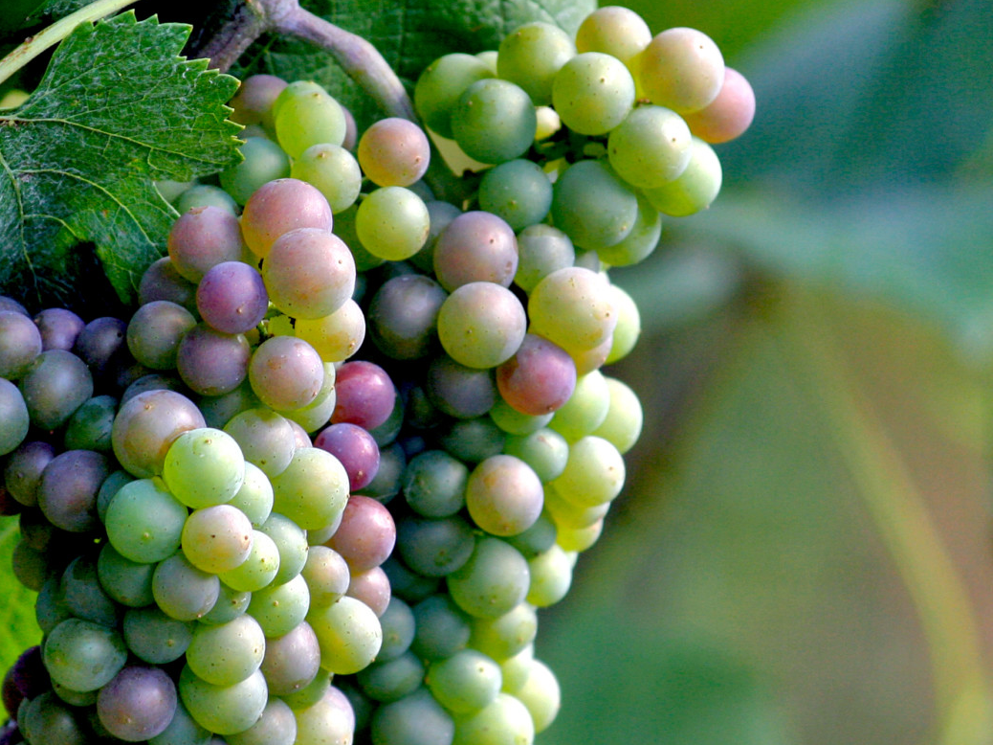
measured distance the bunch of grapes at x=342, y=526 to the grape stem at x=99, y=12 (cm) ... 8.4
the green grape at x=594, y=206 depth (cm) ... 29.8
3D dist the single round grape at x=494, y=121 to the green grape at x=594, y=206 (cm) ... 2.0
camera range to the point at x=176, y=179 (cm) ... 29.5
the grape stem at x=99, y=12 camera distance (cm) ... 28.7
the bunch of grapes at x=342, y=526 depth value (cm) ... 29.0
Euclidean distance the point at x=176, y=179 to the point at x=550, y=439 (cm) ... 7.1
